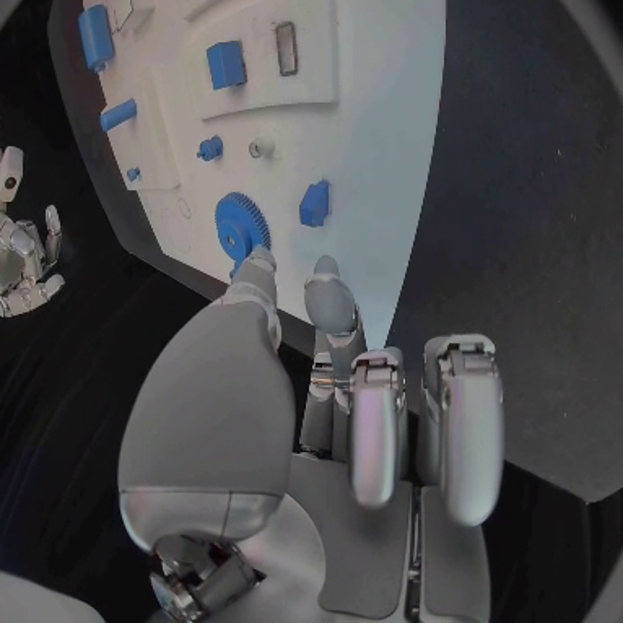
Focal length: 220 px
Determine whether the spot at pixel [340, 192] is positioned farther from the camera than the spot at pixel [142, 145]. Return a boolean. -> False
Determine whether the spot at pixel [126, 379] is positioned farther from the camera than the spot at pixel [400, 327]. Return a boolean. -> True
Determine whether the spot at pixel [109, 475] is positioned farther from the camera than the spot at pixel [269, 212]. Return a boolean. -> True
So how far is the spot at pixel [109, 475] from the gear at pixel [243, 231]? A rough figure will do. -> 720 millimeters
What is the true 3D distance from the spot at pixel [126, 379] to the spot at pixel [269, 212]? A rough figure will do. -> 778 millimeters
